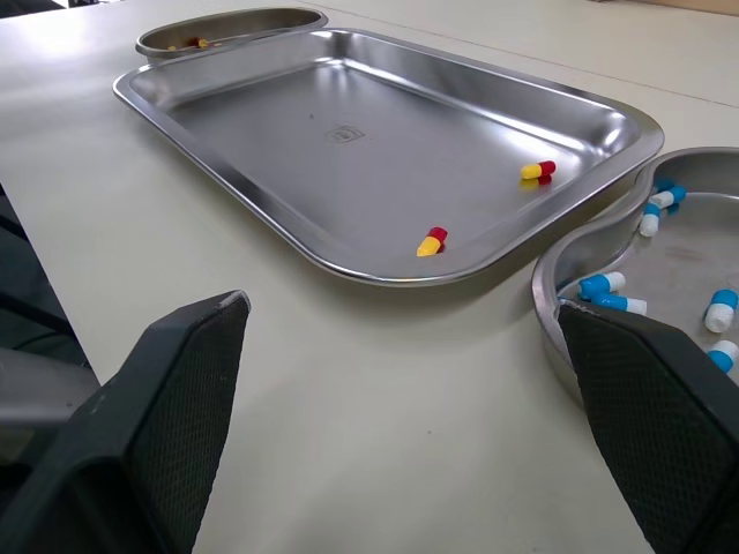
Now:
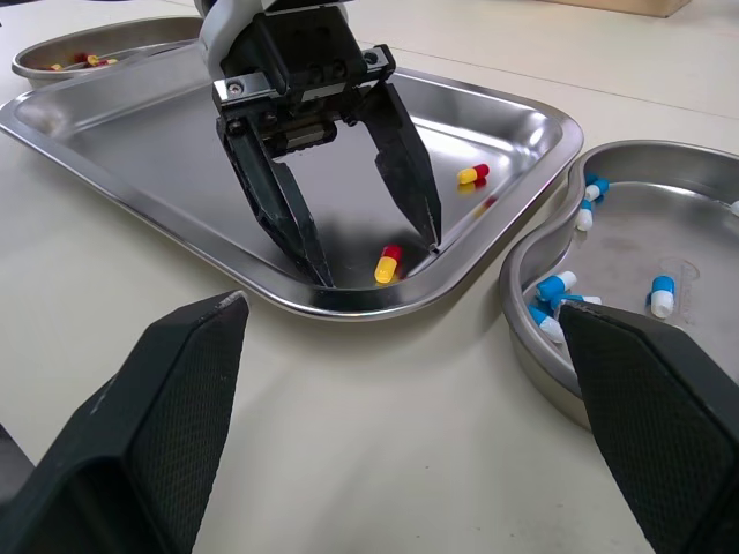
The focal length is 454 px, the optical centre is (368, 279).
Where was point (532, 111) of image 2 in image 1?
[612, 111]
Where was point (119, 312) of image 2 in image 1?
[186, 259]
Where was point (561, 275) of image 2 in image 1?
[609, 275]
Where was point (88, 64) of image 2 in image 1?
[198, 47]
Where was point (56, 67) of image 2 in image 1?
[171, 48]
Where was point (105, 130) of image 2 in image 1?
[203, 105]
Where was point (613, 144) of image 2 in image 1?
[696, 150]
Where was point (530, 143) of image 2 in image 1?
[605, 144]
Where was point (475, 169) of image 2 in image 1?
[540, 165]
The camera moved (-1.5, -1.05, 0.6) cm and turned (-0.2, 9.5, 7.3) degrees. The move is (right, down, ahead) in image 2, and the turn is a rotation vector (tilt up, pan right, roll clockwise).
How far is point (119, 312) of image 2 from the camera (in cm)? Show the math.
In image 1: (186, 259)
Lens distortion: small
Without the rotation = (186, 259) rotated by (0.2, -9.5, -7.3) degrees = (90, 286)
Disparity in x = 90 - 119 = -29 px
Pixels from centre = 90 - 368 = -278 px
Depth = (focal length * move right - pixels from centre * move ahead) / disparity = (454 * (-1.5) - (-278) * 0.6) / (-29) = (-681 - (-166.8)) / (-29) = -514.2 / (-29) = 17.7 cm
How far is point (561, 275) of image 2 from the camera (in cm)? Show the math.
In image 1: (609, 275)
Lens distortion: small
Without the rotation = (609, 275) rotated by (0.2, -9.5, -7.3) degrees = (517, 250)
Disparity in x = 517 - 561 = -44 px
Pixels from centre = 517 - 368 = 149 px
Depth = (focal length * move right - pixels from centre * move ahead) / disparity = (454 * (-1.5) - 149 * 0.6) / (-44) = (-681 - 89.4) / (-44) = -770.4 / (-44) = 17.5 cm
